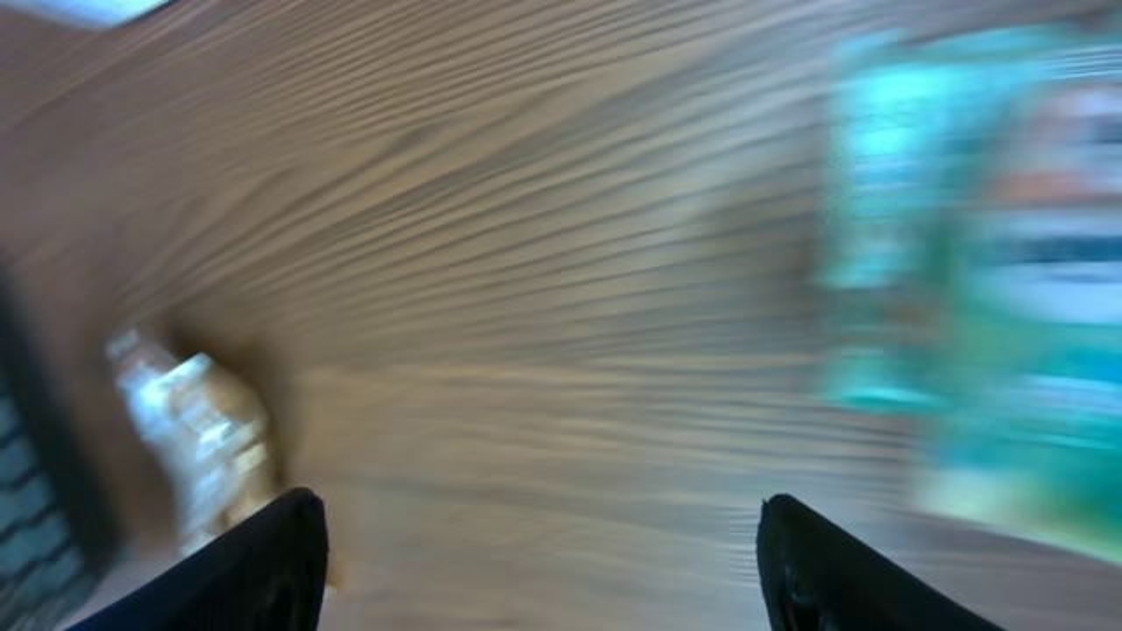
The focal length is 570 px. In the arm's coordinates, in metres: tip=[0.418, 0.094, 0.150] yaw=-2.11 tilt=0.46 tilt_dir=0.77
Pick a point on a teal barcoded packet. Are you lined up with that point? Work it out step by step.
Teal barcoded packet: pixel (972, 269)
Where the gripper would land: (727, 293)
Error right in the image ≈ 0.078 m
Error up in the image ≈ 0.019 m
Image right, in the arm's axes = (cos(yaw), sin(yaw)) = (cos(-2.11), sin(-2.11)) = (-0.513, -0.858)
Image up, in the arm's axes = (-sin(yaw), cos(yaw)) = (0.858, -0.513)
Move = error right · image right + error up · image up = 0.078 · (-0.513, -0.858) + 0.019 · (0.858, -0.513) = (-0.024, -0.077) m
Target = tip + move = (0.418, 0.094) + (-0.024, -0.077) = (0.394, 0.017) m
Distance to move = √((-0.024)² + (-0.077)²) = 0.081 m
Lined up (within 0.02 m)? 0.081 ≥ 0.02, so no
